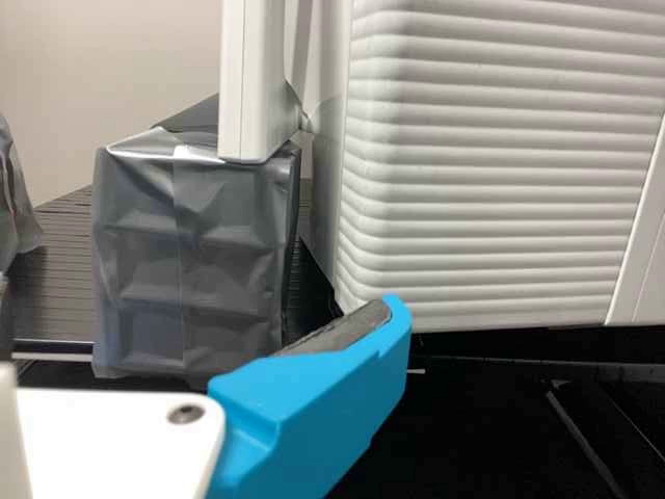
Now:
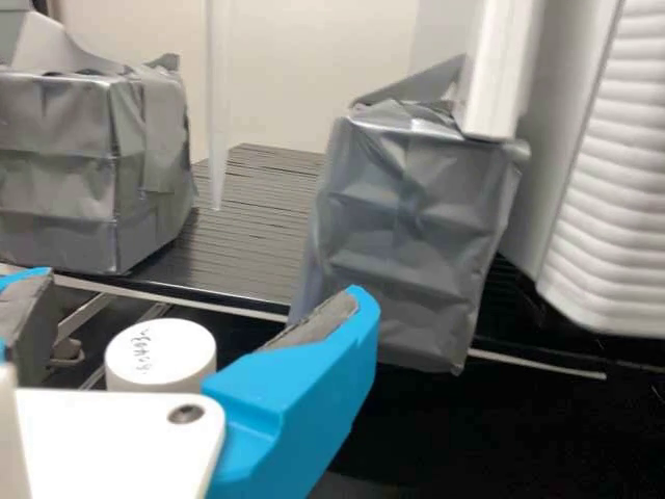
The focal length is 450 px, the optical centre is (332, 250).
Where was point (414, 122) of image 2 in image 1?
[178, 148]
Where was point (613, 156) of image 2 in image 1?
[358, 170]
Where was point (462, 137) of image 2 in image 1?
[223, 161]
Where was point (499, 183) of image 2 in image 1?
[269, 203]
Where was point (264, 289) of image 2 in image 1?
[85, 329]
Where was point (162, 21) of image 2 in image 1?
[24, 50]
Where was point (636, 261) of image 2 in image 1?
[390, 266]
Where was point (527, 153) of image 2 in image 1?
[287, 172]
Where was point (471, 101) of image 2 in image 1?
[219, 127]
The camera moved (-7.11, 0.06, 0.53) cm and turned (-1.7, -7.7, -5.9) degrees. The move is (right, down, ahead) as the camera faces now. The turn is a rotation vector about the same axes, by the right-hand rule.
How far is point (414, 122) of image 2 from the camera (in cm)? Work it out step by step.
In image 1: (178, 148)
Lens distortion: small
Without the rotation = (178, 148) rotated by (1.7, 7.7, 5.9) degrees = (253, 126)
Parallax in x = 253 - 414 = -161 px
Pixels from centre = 253 - 332 = -79 px
Depth = (focal length × move right - pixels from centre × move ahead) / parallax = (450 × (-7.11) - (-79) × 0.53) / (-161) = (-3199.5 - (-41.87)) / (-161) = -3157.63 / (-161) = 19.6 cm
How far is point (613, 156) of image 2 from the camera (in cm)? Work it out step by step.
In image 1: (358, 170)
Lens distortion: small
Without the rotation = (358, 170) rotated by (1.7, 7.7, 5.9) degrees = (429, 161)
Parallax in x = 429 - 613 = -184 px
Pixels from centre = 429 - 332 = 97 px
Depth = (focal length × move right - pixels from centre × move ahead) / parallax = (450 × (-7.11) - 97 × 0.53) / (-184) = (-3199.5 - 51.41) / (-184) = -3250.91 / (-184) = 17.7 cm
